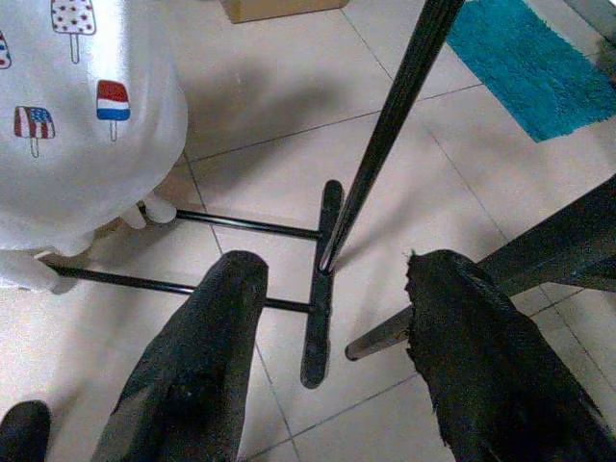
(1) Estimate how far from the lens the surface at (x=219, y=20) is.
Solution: 96.1 centimeters.
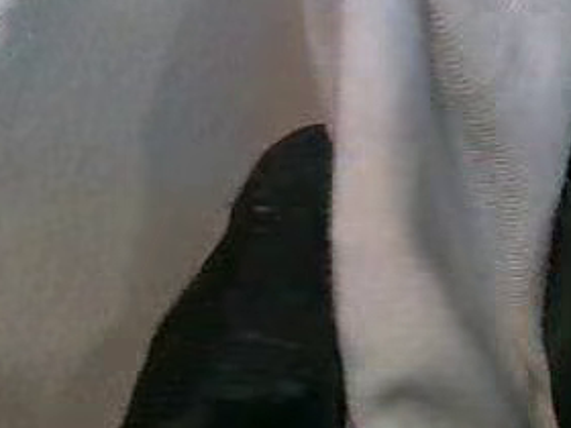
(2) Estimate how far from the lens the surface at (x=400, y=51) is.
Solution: 7.1 centimeters.
